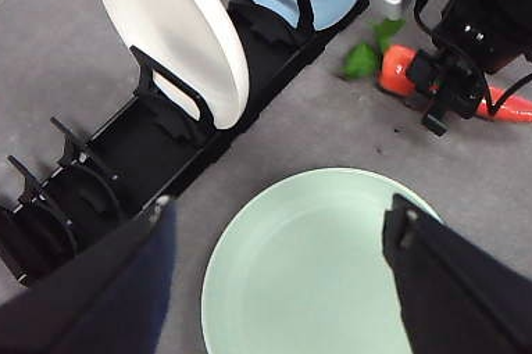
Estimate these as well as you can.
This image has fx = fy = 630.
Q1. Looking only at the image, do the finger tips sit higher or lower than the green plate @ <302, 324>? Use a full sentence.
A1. The finger tips are higher in the image.

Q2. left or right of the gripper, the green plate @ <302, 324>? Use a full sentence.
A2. With the gripper as reference, the green plate @ <302, 324> sits to the right.

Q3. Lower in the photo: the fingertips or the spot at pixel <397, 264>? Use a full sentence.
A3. The spot at pixel <397, 264> is lower in the photo.

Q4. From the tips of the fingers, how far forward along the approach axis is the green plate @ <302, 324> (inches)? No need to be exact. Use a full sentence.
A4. The green plate @ <302, 324> lies ahead of the gripper tips, along the gripper axis, by 11 inches.

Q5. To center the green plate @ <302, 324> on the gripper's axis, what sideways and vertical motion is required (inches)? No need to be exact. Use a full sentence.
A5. Move the gripper 1 inch to the right and 11 inches down.

